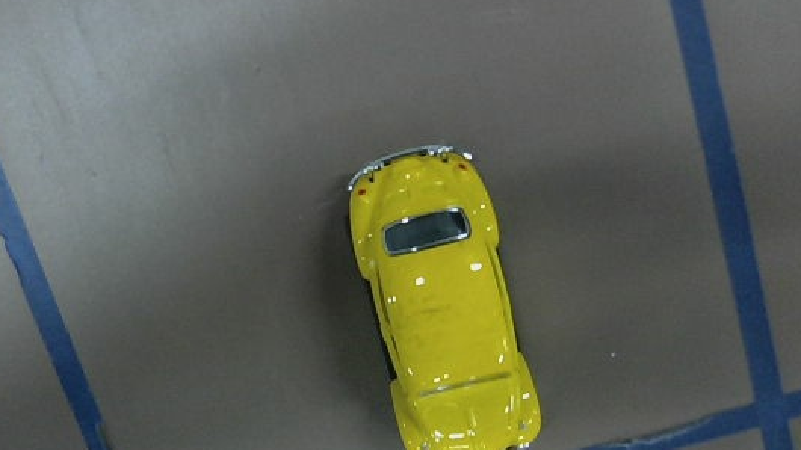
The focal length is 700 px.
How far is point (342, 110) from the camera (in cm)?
23.7
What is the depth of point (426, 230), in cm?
21.3
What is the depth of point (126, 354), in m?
0.259
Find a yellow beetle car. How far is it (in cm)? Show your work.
Position in the image: (422, 213)
Endpoints: (378, 322), (505, 290)
Span in the image = sqrt((505 - 378)**2 + (322 - 290)**2) = 131 px
Real span ~ 4.1 cm
Depth = focal length * real span / span in the image = 700 * 4.1 / 131 = 21.9 cm
